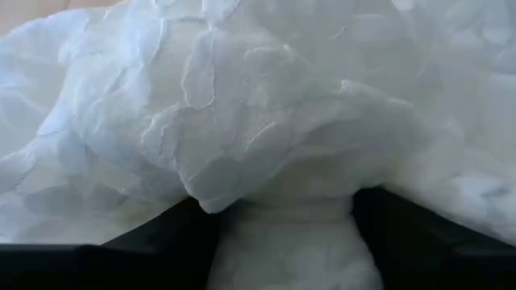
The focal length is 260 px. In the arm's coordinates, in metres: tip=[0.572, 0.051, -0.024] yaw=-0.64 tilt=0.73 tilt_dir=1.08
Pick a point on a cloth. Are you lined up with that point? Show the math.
Cloth: pixel (266, 121)
Going straight down, the gripper lands at: (284, 193)
Error right in the image ≈ -0.002 m
Error up in the image ≈ 0.012 m
Image right, in the arm's axes = (cos(yaw), sin(yaw)) = (cos(-0.64), sin(-0.64)) = (0.802, -0.597)
Image up, in the arm's axes = (-sin(yaw), cos(yaw)) = (0.597, 0.802)
Move = error right * image right + error up * image up = -0.002 * (0.802, -0.597) + 0.012 * (0.597, 0.802) = (0.006, 0.011) m
Target = tip + move = (0.572, 0.051) + (0.006, 0.011) = (0.578, 0.062) m
Distance to move = sqrt(0.006^2 + 0.011^2) = 0.013 m
Lined up (within 0.02 m)? 0.013 < 0.02, so yes
